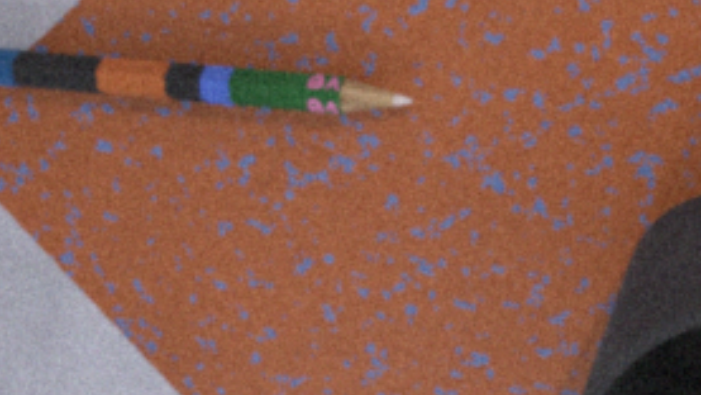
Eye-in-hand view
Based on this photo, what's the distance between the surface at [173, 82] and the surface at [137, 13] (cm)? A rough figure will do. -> approx 2 cm
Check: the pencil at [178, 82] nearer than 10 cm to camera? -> No
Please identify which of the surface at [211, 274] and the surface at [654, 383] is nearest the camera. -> It looks like the surface at [654, 383] is nearer.
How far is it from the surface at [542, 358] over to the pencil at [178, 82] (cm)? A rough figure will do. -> Estimated: 13 cm.
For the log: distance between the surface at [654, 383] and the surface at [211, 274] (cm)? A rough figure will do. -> Close to 14 cm.
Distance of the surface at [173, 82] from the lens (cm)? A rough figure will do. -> I'd estimate 25 cm.
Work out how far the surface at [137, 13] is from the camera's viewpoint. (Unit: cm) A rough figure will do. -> 26 cm or so.
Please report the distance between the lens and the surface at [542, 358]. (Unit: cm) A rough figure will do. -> About 26 cm from the camera.
